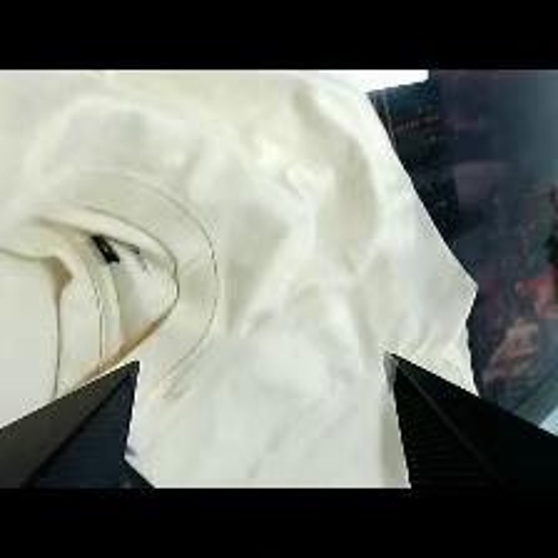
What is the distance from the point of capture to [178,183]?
0.33 metres

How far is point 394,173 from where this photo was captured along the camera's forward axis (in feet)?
1.49

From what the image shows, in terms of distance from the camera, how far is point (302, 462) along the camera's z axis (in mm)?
437

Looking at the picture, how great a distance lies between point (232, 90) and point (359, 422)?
0.886 ft

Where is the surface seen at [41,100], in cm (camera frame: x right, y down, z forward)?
(-10.1, -8.7, 27.7)

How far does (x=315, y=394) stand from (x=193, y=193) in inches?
7.22

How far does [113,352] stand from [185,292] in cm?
5.5

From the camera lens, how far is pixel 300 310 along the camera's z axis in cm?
42.0

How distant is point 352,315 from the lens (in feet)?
1.49

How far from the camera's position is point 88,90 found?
0.29 metres

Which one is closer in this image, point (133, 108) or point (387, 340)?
point (133, 108)

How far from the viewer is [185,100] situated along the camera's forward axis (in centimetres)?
33.3

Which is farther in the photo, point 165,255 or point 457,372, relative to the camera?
point 457,372

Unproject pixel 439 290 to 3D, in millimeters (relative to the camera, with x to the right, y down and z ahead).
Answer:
(158, 1, 526)

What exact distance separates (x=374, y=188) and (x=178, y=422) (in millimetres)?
216

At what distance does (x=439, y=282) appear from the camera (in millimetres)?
525

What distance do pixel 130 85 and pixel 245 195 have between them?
0.09m

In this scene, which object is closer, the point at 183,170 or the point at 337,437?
the point at 183,170

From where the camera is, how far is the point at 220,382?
0.38 metres

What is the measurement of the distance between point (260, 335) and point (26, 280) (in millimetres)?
160

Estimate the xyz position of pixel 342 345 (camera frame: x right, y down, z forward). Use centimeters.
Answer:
(6.2, 4.2, 45.0)
